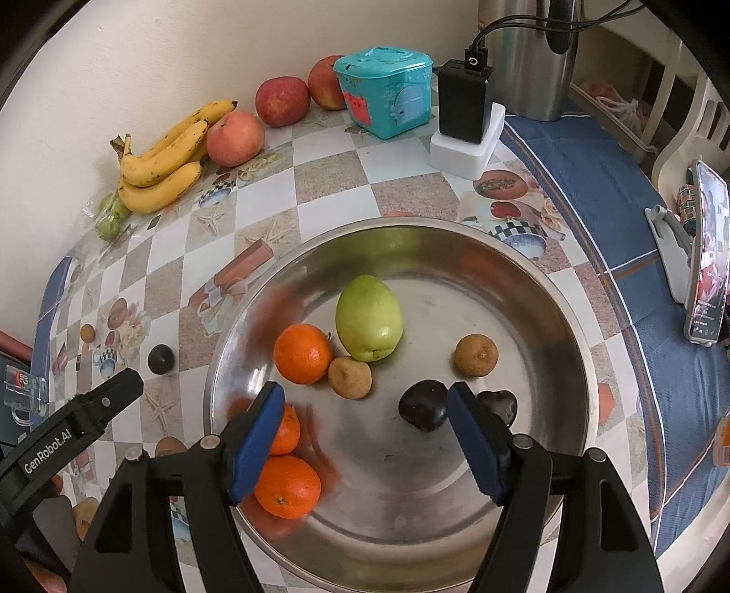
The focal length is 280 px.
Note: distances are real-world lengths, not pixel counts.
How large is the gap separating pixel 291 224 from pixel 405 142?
5.59 inches

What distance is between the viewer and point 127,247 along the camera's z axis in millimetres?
282

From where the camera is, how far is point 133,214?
0.320 meters

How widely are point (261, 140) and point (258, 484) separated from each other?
334 millimetres

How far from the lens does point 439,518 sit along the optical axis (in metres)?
0.131

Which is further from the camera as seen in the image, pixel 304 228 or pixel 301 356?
pixel 304 228

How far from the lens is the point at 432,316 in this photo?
0.576 ft

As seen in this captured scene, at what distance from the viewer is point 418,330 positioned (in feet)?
0.574

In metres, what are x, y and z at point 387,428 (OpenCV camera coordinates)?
(0.014, 0.069, 0.158)

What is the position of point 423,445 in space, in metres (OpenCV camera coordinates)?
(0.035, 0.078, 0.150)

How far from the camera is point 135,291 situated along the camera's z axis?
0.246m

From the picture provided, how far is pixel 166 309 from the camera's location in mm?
225

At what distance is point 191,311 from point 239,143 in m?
0.188

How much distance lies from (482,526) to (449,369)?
104mm

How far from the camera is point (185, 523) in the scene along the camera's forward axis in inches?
5.84

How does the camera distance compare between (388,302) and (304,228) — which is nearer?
(388,302)

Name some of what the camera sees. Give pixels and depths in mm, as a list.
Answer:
- bowl (410,486): 142 mm
- green fruit (368,318): 147 mm
